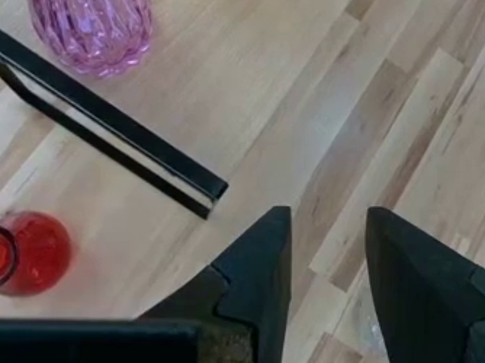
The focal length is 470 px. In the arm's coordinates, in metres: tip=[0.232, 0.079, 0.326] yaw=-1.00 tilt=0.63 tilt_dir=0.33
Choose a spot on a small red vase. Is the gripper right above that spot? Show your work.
Small red vase: pixel (9, 253)
Going straight down, the gripper lands at: (241, 259)
Gap right in the image: about -0.161 m
Gap up in the image: about 0.000 m
Image right, in the arm's axes = (cos(yaw), sin(yaw)) = (cos(-1.00), sin(-1.00)) = (0.540, -0.841)
Image up, in the arm's axes = (-sin(yaw), cos(yaw)) = (0.841, 0.540)
Move = gap right * image right + gap up * image up = -0.161 * (0.540, -0.841) + 0.000 * (0.841, 0.540) = (-0.087, 0.135) m
Target = tip + move = (0.232, 0.079) + (-0.087, 0.135) = (0.145, 0.214) m
Length of the move = sqrt((-0.087)^2 + 0.135^2) = 0.161 m
Lined up (within 0.02 m)? 0.161 >= 0.02, so no
